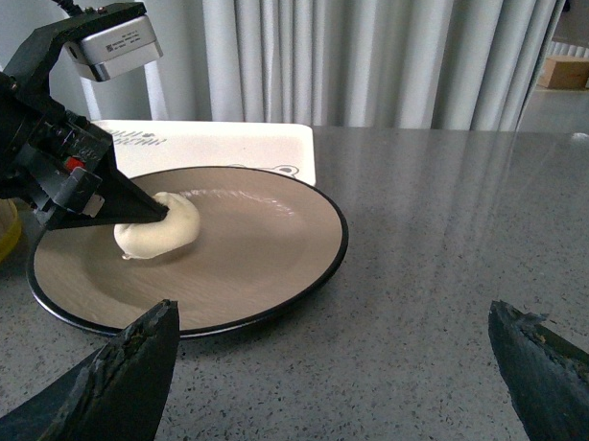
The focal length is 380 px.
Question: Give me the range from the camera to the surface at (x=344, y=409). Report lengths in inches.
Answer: 8.3 in

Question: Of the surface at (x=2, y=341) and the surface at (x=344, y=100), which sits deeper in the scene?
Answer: The surface at (x=344, y=100)

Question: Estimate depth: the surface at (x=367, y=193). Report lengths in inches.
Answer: 18.2 in

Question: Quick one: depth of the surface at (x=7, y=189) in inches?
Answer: 8.9 in

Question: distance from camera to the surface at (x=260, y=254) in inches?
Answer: 12.1 in

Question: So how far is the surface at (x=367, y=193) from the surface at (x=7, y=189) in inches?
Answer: 13.9 in

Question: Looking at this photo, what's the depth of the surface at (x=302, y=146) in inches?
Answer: 22.9 in

